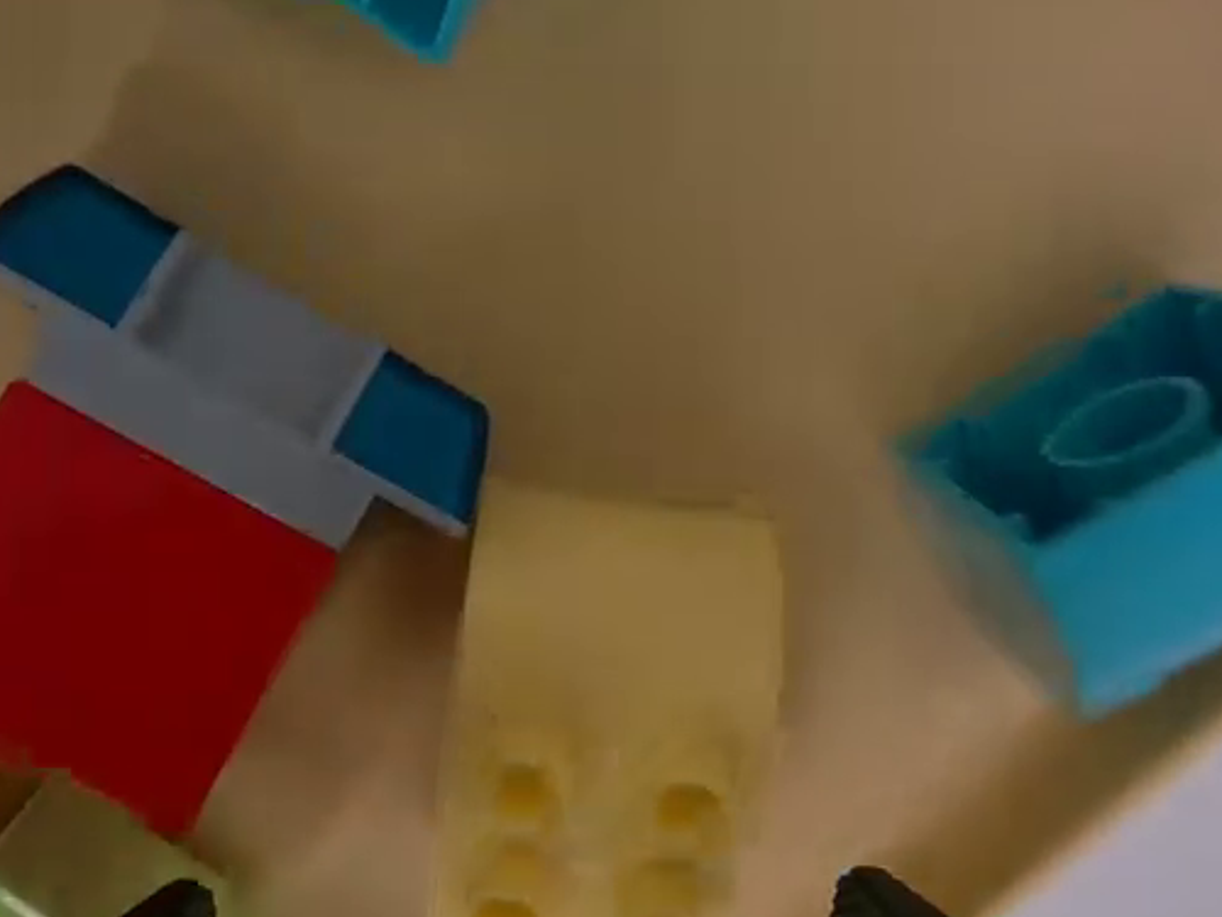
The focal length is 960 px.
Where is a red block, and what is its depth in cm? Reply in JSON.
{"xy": [91, 610], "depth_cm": 8.7}
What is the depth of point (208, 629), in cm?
8.9
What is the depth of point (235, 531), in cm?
8.9
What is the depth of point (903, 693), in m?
0.11
